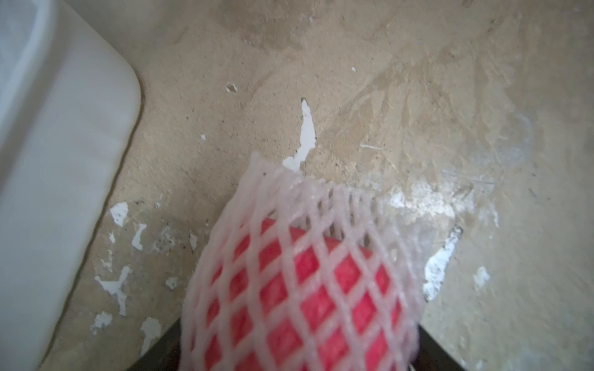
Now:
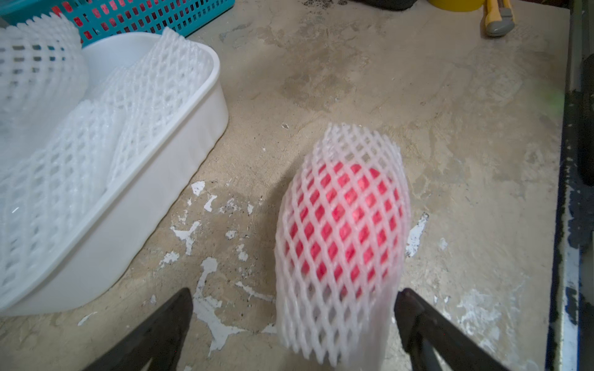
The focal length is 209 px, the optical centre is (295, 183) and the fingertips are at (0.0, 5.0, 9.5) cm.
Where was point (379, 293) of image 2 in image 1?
out of view
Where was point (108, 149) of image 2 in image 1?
out of view
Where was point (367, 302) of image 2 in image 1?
out of view
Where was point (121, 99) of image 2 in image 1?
out of view
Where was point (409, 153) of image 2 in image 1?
[437, 115]
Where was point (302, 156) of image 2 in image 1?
[259, 144]
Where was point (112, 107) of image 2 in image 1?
out of view
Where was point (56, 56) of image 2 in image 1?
out of view
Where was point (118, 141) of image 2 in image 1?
out of view
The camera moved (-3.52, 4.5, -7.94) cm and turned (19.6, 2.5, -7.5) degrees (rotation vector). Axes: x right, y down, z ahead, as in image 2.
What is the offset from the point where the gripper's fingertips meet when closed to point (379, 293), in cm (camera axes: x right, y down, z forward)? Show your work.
In image 1: out of view, so can't triangulate
Depth ≈ 9.8 cm
Right of the camera ≈ 4.0 cm
Down from the camera ≈ 4.9 cm
From the fingertips = (right, down, depth) − fingertips = (4.0, 4.9, 9.8) − (0.0, 5.0, 9.5) = (4.0, -0.1, 0.3) cm
Between the fingers? maybe
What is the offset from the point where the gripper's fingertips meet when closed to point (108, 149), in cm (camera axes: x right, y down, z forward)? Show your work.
In image 1: out of view, so can't triangulate
Depth ≈ 15.4 cm
Right of the camera ≈ -13.9 cm
Down from the camera ≈ -2.3 cm
From the fingertips = (right, down, depth) − fingertips = (-13.9, -2.3, 15.4) − (0.0, 5.0, 9.5) = (-13.9, -7.3, 5.9) cm
Between the fingers? no
